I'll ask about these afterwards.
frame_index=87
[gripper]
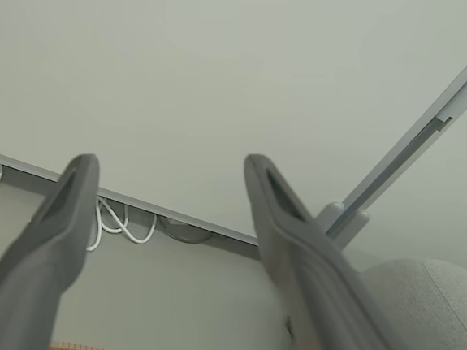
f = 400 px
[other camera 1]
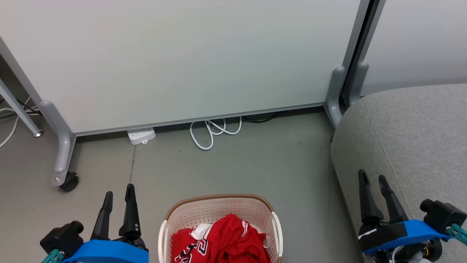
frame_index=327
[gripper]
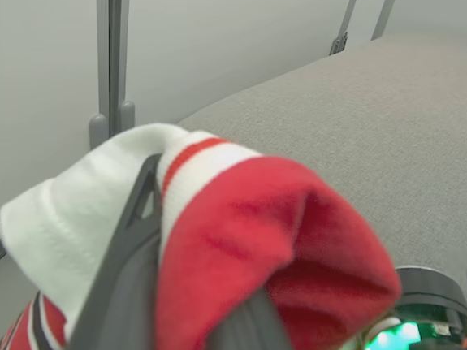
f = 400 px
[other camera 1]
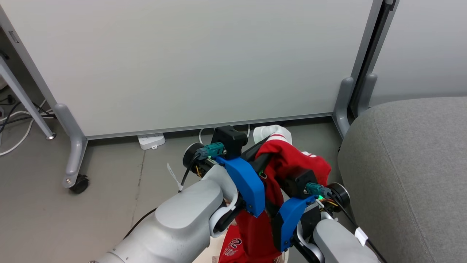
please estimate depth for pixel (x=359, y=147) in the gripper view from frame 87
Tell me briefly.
Somewhere near 806 mm.
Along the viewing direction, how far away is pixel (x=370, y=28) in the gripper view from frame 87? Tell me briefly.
It's roughly 653 mm from the lens.
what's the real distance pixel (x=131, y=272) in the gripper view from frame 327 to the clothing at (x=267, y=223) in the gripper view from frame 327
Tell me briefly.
Looks like 24 mm.
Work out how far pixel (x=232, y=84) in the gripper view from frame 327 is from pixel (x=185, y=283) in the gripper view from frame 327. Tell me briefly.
The distance is about 1065 mm.
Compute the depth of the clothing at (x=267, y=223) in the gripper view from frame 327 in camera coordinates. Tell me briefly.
Somewhere near 69 mm.
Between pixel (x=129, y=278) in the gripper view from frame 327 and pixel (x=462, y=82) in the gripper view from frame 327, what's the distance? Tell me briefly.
Roughly 873 mm in a straight line.
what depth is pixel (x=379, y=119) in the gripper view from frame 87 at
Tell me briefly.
Pixel (x=379, y=119) in the gripper view from frame 87 sits about 773 mm away.
